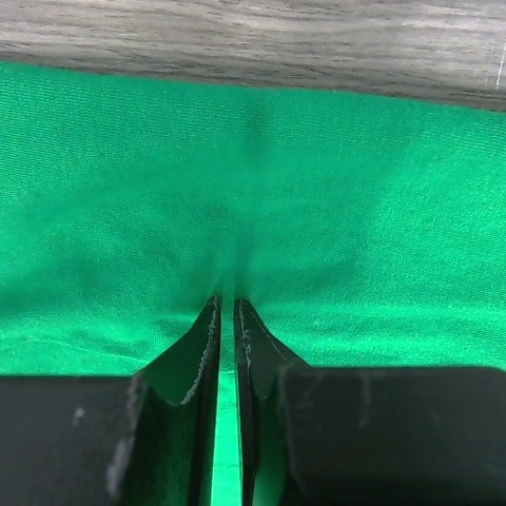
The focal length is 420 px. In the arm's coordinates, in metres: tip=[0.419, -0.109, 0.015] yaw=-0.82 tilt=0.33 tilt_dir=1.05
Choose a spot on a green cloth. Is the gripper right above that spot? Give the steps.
Green cloth: at (80, 208)
Going straight down, the gripper lands at: (229, 305)
Gap right in the picture ≈ -0.049 m
Gap up in the picture ≈ 0.036 m
Picture right, in the arm's axes = (cos(yaw), sin(yaw)) = (cos(-0.82), sin(-0.82)) = (0.682, -0.731)
Picture up, in the arm's axes = (-sin(yaw), cos(yaw)) = (0.731, 0.682)
Move = gap right * picture right + gap up * picture up = -0.049 * (0.682, -0.731) + 0.036 * (0.731, 0.682) = (-0.007, 0.060) m
New position = tip + move = (0.419, -0.109) + (-0.007, 0.060) = (0.412, -0.049) m
Distance to move = sqrt((-0.007)^2 + 0.060^2) = 0.060 m
Lined up (within 0.02 m)? 0.060 >= 0.02, so no
